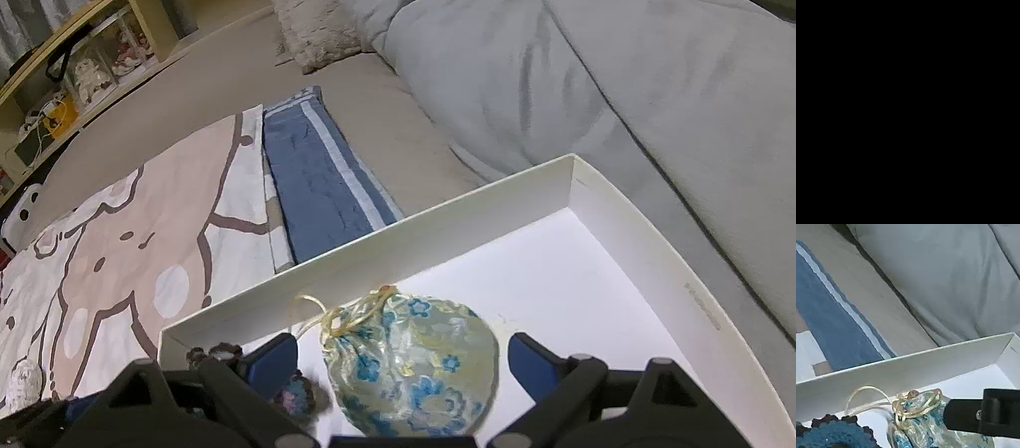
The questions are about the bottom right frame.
If I drew a straight line from the folded blue towel at 813,307 to point 944,289, how long would it be?
I'd say 6.5 in.
Depth estimate for point 914,302, please.
Roughly 16.3 in.
Who's closer to the camera, the floral drawstring pouch at 923,429 or the folded blue towel at 813,307?
The floral drawstring pouch, I think.
Where along the depth axis is the shallow white box at 872,366, counting from the camera?
Somewhere near 9.0 in.
